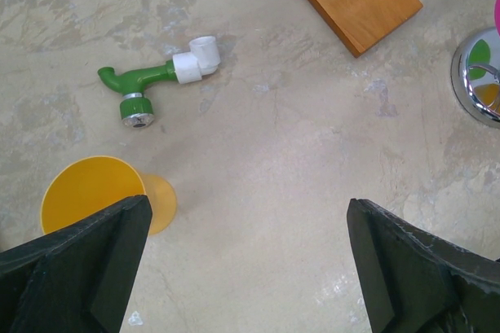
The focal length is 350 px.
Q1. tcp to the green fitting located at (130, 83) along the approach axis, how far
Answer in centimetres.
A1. 26.4 cm ahead.

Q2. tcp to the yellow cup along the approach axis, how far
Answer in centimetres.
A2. 10.6 cm ahead.

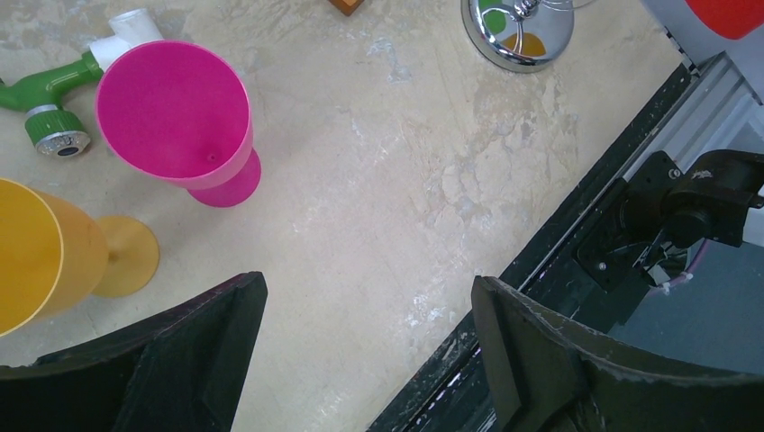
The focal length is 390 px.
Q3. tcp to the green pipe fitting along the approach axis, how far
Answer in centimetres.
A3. 21.4 cm ahead.

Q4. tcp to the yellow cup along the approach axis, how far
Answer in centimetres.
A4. 4.5 cm ahead.

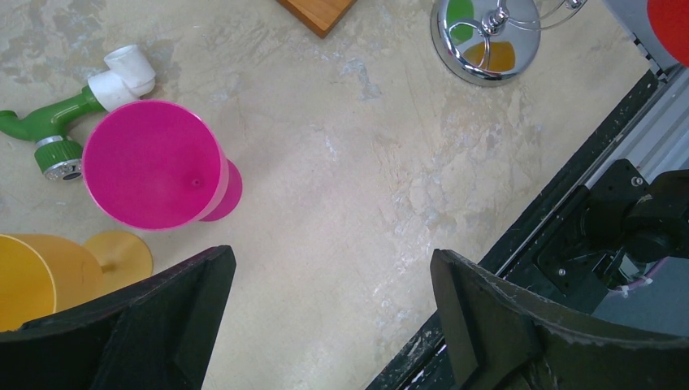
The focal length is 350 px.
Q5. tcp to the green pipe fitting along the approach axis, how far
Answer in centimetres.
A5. 18.8 cm ahead.

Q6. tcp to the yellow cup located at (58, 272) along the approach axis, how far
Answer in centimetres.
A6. 2.7 cm ahead.

